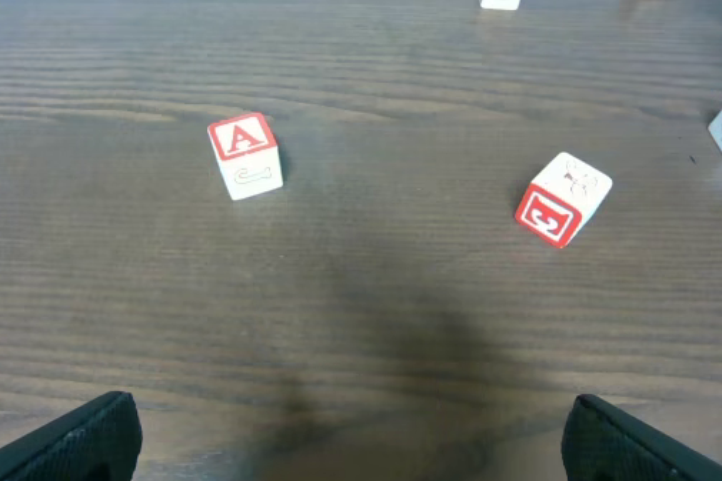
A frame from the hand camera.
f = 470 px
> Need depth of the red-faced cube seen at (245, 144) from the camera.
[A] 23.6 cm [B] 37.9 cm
[A]
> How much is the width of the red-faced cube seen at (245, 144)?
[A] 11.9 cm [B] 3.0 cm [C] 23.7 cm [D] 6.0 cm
[B]
